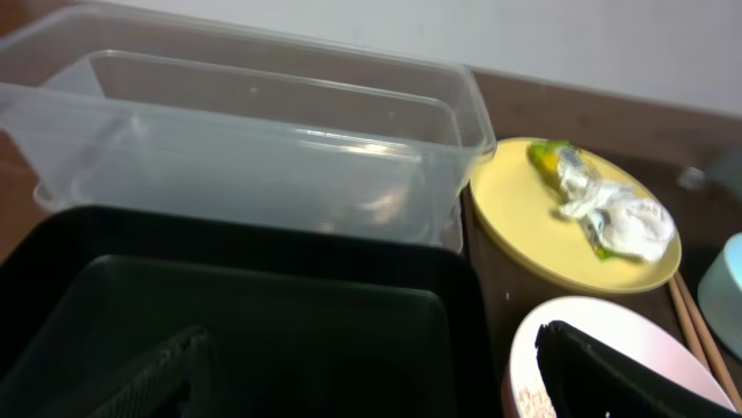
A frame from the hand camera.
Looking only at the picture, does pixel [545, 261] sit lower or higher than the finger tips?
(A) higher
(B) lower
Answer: (A) higher
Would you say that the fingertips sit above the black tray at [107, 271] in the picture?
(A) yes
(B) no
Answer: (B) no
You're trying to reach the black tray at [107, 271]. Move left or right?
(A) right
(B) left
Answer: (B) left
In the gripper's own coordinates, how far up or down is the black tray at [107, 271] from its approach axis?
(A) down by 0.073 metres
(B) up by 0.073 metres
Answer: (A) down by 0.073 metres
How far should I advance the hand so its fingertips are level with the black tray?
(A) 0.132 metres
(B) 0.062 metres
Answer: (A) 0.132 metres
